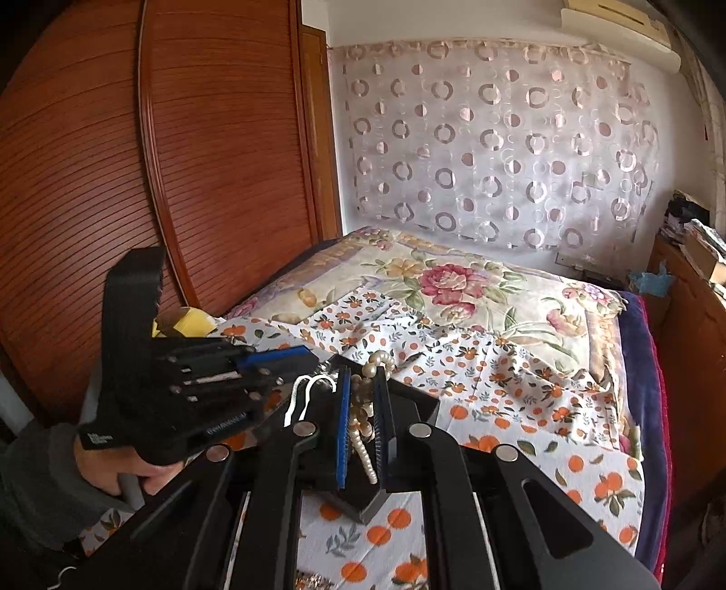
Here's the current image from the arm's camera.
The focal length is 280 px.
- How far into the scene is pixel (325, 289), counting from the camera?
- 98.8 centimeters
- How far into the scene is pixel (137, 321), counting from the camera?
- 9.5 centimeters
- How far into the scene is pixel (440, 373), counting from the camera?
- 67.3 centimeters
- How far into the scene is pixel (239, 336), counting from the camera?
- 43.3 centimeters
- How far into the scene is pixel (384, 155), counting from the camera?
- 187.0 centimeters
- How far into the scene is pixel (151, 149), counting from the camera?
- 56.1 centimeters
